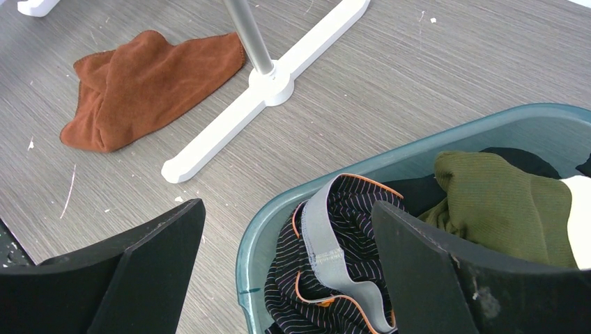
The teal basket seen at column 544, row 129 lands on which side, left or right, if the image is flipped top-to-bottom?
right

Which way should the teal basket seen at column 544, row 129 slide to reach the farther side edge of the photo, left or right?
left

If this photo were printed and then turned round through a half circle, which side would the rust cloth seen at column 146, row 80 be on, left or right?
right

